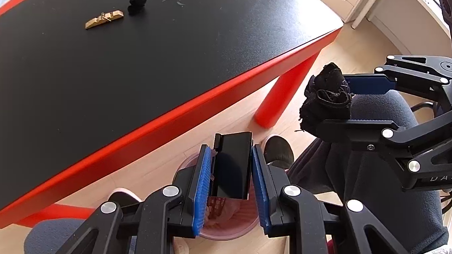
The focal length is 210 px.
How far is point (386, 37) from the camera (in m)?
1.537
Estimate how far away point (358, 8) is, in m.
1.260
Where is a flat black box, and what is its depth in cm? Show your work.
Position in the image: (232, 170)
Edges: (230, 198), (233, 133)
Apparent span = sqrt((233 - 230)^2 + (198 - 133)^2) = 65 px
True span: about 3.9 cm
Distance from the camera = focal length * true span / apparent span = 210 * 3.9 / 65 = 12.6 cm
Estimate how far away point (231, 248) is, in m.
0.505
